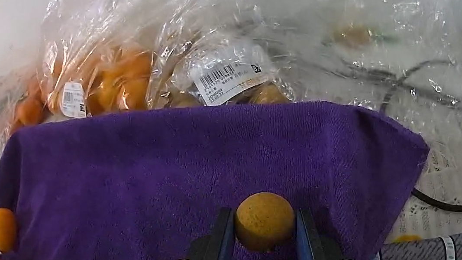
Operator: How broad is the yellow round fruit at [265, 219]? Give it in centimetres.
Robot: The physical width of the yellow round fruit at [265, 219] comes out to 2.6 cm.
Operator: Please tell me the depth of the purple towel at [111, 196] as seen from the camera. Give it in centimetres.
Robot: The depth of the purple towel at [111, 196] is 16.8 cm.
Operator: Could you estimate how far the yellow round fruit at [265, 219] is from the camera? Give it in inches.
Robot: From the viewpoint of this photo, the yellow round fruit at [265, 219] is 4.2 in away.
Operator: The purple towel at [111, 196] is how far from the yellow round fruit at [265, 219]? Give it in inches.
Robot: A straight line from the yellow round fruit at [265, 219] to the purple towel at [111, 196] would be 5.0 in long.
